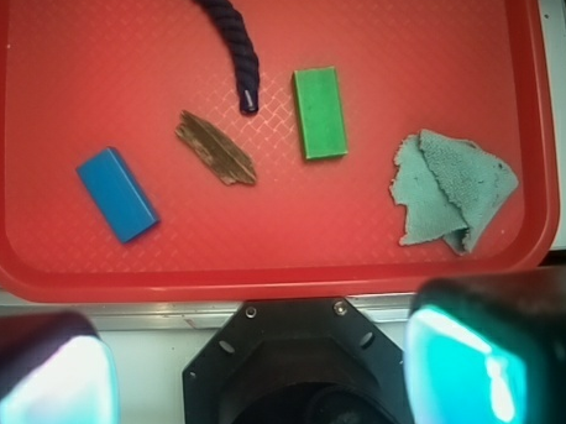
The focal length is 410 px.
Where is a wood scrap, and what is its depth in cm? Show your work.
Pixel: (216, 150)
Edge pixels: (180, 114), (250, 184)
Apparent size = √((250 - 180)² + (184 - 114)²) = 99 px
Real size ≈ 7.0 cm
Depth = focal length × real size / apparent size = 410 × 7.0 / 99 = 29.0 cm
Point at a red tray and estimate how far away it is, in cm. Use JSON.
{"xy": [260, 275], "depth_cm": 28.2}
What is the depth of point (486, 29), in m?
0.301
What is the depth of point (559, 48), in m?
0.308
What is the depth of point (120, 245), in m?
0.287
